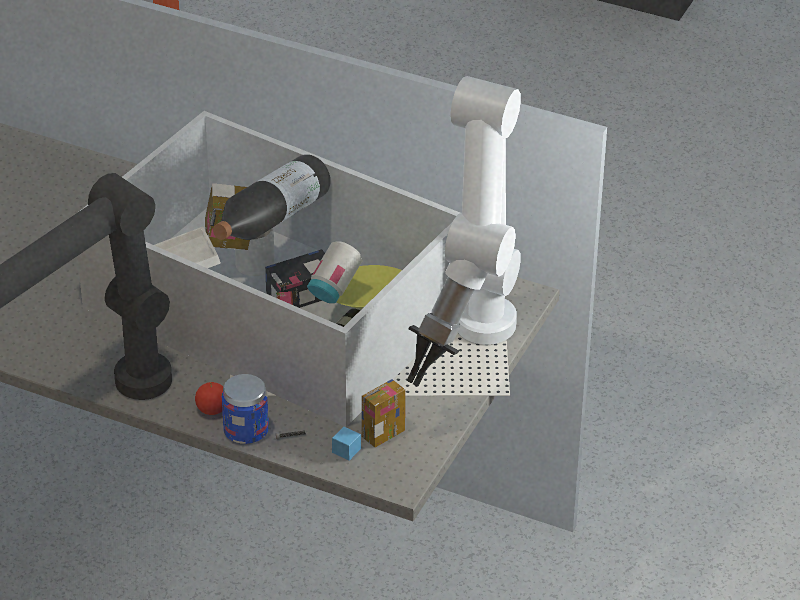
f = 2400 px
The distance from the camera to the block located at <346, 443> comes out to 4.19 m.
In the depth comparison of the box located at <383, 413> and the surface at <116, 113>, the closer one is the box located at <383, 413>.
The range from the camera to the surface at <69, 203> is 4.78 m.
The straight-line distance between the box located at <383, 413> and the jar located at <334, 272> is 0.30 m.
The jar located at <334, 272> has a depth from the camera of 4.34 m.
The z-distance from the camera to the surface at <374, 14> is 6.77 m.
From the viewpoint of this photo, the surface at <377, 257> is 4.58 m away.
